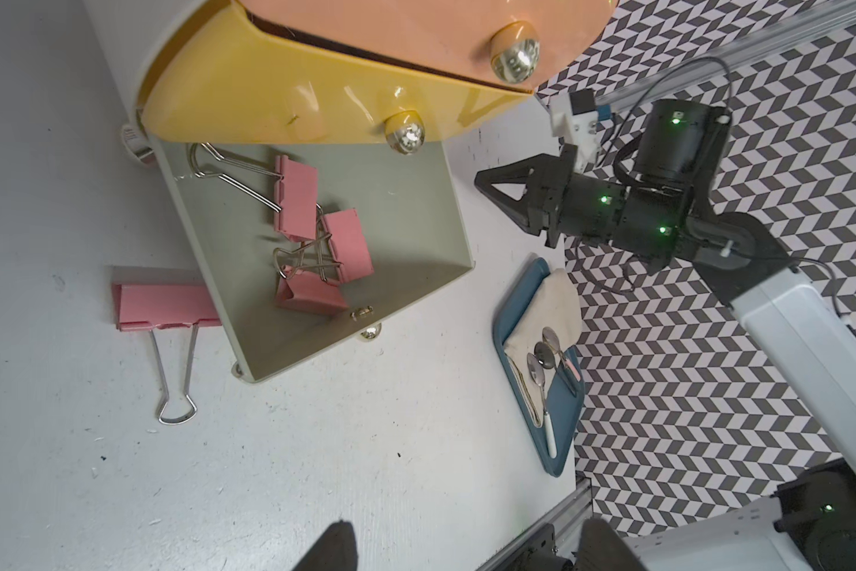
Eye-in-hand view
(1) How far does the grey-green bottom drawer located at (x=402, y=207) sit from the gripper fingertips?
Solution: My estimate: 28 centimetres.
